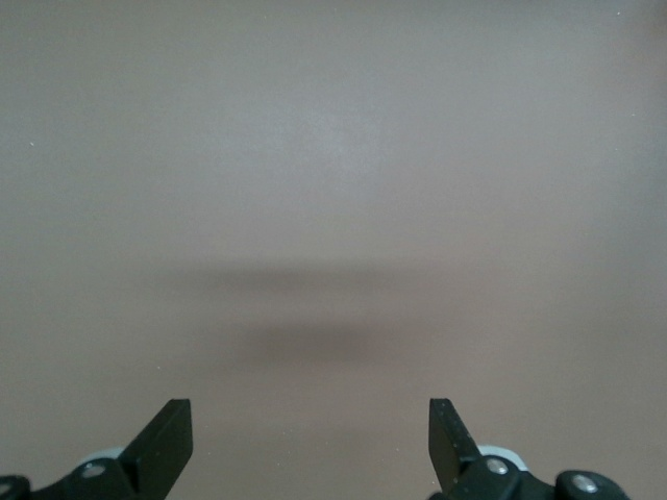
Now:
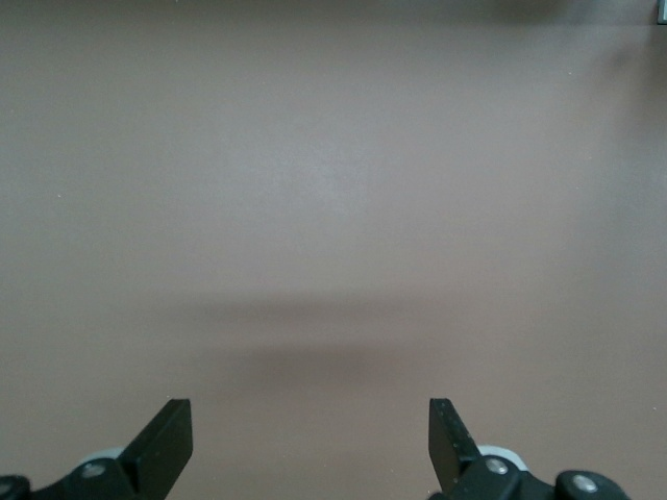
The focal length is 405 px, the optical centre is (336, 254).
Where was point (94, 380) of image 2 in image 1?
[80, 350]
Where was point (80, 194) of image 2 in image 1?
[57, 144]
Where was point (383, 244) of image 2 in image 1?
[396, 206]
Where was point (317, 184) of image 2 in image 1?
[324, 138]
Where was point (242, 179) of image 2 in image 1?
[240, 130]
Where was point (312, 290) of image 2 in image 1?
[317, 256]
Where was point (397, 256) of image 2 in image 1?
[412, 220]
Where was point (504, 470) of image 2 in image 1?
on the gripper
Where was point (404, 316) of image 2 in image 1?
[418, 286]
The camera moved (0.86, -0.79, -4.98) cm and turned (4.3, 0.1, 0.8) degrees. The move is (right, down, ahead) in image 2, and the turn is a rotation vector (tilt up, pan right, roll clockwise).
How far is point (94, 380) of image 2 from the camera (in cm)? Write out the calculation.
Same point in image 1: (80, 350)
Lens distortion: small
With the camera's turn undone = (80, 350) rotated by (-4.3, -0.1, -0.8) degrees = (75, 387)
Disparity in x = 75 - 94 = -19 px
Pixels from centre = 75 - 336 = -261 px
Depth = (focal length · move right - pixels from centre · move ahead) / disparity = (405 · 0.86 - (-261) · (-4.98)) / (-19) = (348.3 - 1299.78) / (-19) = -951.48 / (-19) = 50.1 cm
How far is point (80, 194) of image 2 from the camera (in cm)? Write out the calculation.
Same point in image 1: (57, 144)
Lens distortion: small
With the camera's turn undone = (57, 144) rotated by (-4.3, -0.1, -0.8) degrees = (59, 180)
Disparity in x = 59 - 80 = -21 px
Pixels from centre = 59 - 336 = -277 px
Depth = (focal length · move right - pixels from centre · move ahead) / disparity = (405 · 0.86 - (-277) · (-4.98)) / (-21) = (348.3 - 1379.46) / (-21) = -1031.16 / (-21) = 49.1 cm
